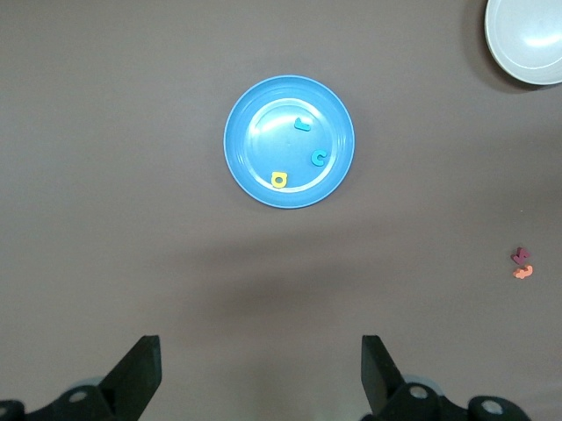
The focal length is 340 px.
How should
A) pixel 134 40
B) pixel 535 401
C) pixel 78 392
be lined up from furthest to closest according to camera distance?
pixel 535 401, pixel 134 40, pixel 78 392

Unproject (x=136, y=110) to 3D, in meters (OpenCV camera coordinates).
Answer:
(-0.226, -0.160, 0.519)

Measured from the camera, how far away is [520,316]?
0.601 m

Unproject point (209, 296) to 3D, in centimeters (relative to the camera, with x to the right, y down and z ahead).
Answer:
(-12.5, 13.7, 57.1)

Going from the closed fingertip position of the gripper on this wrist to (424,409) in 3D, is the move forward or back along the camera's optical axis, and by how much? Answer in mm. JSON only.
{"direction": "back", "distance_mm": 68}

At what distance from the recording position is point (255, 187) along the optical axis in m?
0.534

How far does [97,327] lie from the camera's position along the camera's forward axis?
0.572 metres

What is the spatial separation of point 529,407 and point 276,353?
1.603 feet

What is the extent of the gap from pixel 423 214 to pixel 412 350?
0.245 m

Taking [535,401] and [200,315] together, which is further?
[535,401]

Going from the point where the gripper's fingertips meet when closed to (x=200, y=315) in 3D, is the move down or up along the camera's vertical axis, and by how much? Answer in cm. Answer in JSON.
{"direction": "down", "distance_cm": 10.9}

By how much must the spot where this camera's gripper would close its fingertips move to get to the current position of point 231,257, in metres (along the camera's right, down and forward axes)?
(-0.076, 0.009, 0.397)

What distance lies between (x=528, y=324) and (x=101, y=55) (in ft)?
2.753

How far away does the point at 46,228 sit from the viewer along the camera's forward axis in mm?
542

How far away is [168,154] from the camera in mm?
531

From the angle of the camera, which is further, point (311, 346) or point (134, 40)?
point (311, 346)

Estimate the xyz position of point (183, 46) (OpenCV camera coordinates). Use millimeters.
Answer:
(-151, -251, 507)

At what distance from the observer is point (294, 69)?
0.519 metres

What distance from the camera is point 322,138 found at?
0.532 m

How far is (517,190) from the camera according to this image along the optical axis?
564mm

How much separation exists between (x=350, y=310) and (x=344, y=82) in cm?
37.6

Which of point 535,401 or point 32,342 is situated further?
point 535,401

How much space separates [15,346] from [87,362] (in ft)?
0.395

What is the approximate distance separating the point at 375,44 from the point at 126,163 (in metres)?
0.427

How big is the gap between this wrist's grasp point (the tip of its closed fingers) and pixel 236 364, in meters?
0.479

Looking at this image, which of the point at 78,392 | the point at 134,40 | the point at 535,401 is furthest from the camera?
the point at 535,401

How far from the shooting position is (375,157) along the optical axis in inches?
21.49
